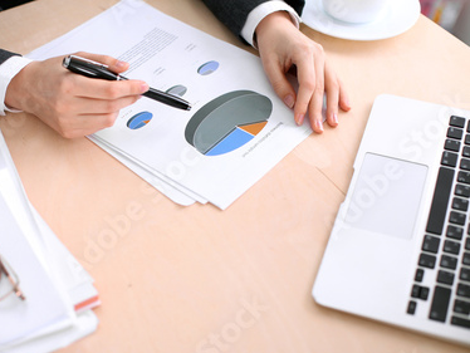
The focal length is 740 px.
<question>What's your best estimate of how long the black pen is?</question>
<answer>15.2 centimetres</answer>
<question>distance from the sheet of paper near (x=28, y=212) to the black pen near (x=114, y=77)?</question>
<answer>18.7 centimetres</answer>
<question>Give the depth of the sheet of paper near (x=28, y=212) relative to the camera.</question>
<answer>76.2 centimetres</answer>
